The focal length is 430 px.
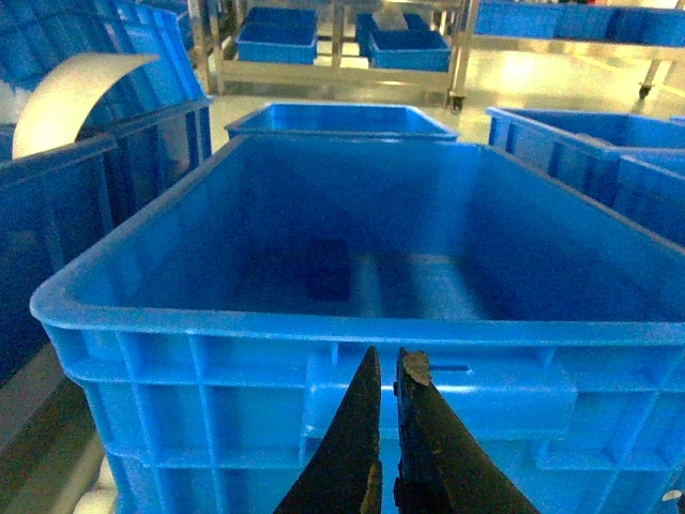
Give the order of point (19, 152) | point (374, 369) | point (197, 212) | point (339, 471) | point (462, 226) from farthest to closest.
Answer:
point (462, 226) → point (19, 152) → point (197, 212) → point (374, 369) → point (339, 471)

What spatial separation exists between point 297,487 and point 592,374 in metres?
0.152

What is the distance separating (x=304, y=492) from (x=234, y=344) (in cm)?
10.4

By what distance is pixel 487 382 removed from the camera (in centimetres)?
16.0

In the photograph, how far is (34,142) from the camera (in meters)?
0.445

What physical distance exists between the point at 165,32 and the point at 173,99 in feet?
0.427

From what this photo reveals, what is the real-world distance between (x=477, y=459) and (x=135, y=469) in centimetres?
18.7

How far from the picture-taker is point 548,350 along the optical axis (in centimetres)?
16.3

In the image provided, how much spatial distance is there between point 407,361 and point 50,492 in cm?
30.2

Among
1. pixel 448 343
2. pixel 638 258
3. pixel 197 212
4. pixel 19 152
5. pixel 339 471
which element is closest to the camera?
pixel 339 471

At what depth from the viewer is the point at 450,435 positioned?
73 millimetres

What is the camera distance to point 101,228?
486 millimetres

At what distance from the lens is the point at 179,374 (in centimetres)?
16.5

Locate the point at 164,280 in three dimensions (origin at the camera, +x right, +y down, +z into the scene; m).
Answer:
(-0.114, 0.007, 0.261)

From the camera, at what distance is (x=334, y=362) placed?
159mm

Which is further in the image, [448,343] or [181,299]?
[181,299]

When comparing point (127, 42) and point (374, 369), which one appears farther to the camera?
point (127, 42)

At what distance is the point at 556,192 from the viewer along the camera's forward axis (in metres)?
0.364

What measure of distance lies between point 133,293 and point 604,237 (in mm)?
299

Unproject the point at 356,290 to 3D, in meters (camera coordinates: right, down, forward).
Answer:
(0.005, 0.026, 0.513)

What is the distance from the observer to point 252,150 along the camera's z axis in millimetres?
521

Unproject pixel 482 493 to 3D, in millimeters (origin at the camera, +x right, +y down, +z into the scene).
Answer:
(18, 32, 61)

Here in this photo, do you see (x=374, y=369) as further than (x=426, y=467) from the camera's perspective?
Yes
